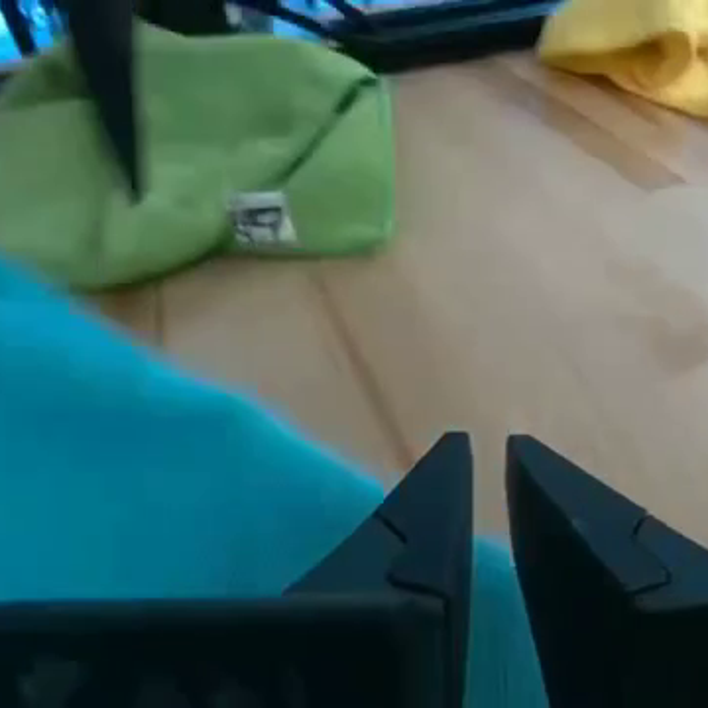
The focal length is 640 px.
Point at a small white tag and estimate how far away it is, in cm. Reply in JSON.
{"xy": [260, 219], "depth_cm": 24.3}
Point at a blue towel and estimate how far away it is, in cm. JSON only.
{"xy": [42, 471], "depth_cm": 15.4}
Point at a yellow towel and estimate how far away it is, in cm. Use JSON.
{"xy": [693, 52], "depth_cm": 33.9}
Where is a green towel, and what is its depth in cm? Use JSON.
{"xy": [264, 109], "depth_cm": 28.6}
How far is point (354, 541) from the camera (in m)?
0.069
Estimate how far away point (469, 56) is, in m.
0.417
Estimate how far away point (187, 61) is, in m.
0.290
